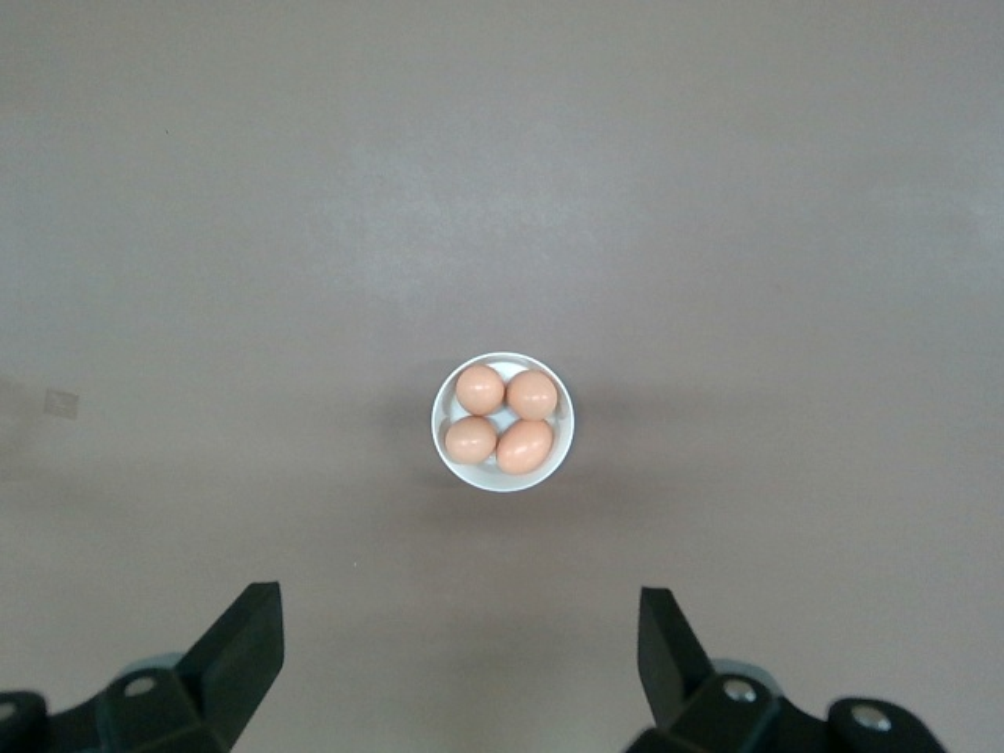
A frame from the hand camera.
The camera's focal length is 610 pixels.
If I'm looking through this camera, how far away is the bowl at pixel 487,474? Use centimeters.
52.8 cm

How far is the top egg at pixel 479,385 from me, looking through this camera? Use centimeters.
50.2 cm

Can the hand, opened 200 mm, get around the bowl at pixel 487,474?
yes

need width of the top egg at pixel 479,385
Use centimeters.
4.2 cm

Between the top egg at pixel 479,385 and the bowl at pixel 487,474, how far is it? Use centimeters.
8.2 cm

